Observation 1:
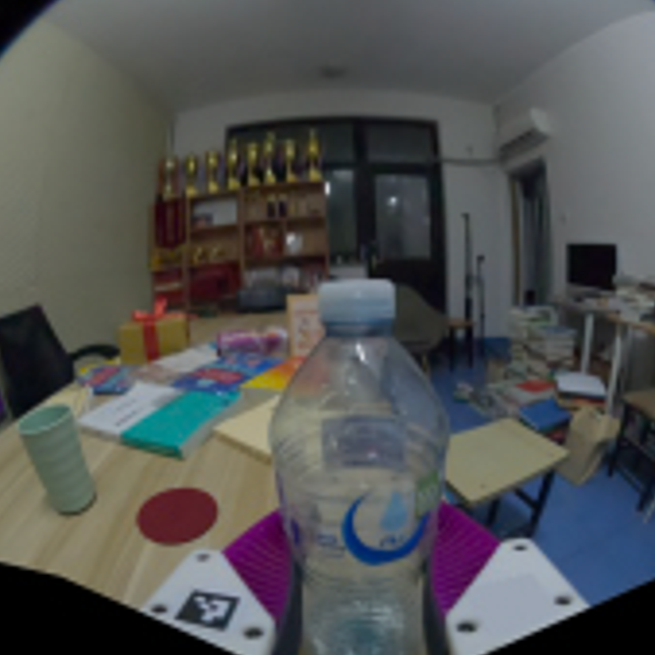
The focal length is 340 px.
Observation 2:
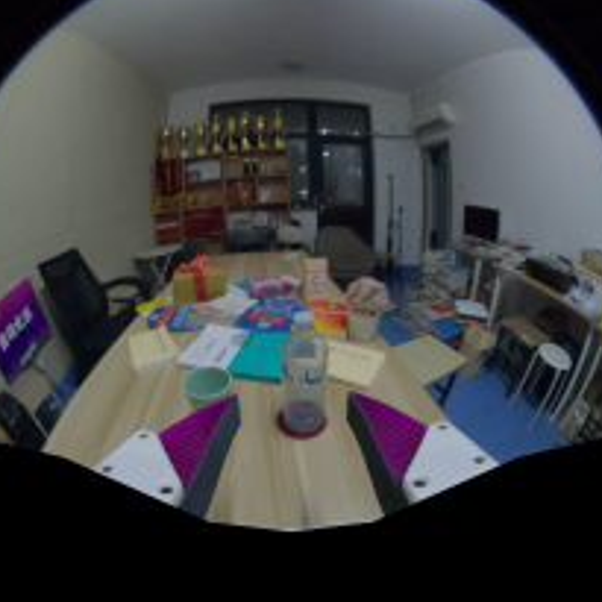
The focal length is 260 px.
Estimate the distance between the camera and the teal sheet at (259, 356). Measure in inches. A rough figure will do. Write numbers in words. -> twenty-four inches
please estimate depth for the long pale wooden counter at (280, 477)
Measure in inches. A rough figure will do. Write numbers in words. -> thirteen inches
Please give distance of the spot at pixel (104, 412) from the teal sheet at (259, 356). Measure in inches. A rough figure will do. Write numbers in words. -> sixteen inches
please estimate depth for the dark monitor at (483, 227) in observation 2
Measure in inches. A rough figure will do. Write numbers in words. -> eighty-two inches
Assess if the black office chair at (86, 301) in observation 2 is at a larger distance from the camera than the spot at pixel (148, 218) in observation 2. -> nope
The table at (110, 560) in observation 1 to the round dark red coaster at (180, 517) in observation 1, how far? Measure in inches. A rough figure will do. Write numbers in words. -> four inches
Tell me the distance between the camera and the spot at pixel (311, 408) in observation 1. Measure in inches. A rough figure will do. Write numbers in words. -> three inches
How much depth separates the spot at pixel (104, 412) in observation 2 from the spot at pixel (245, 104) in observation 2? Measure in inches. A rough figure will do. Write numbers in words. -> ninety-four inches
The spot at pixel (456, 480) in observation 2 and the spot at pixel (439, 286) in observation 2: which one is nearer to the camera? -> the spot at pixel (456, 480) in observation 2
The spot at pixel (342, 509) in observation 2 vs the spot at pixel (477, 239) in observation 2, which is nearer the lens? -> the spot at pixel (342, 509) in observation 2
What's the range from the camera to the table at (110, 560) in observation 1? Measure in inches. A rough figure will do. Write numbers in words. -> eight inches
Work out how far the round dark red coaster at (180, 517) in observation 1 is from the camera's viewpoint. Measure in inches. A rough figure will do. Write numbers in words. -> eleven inches
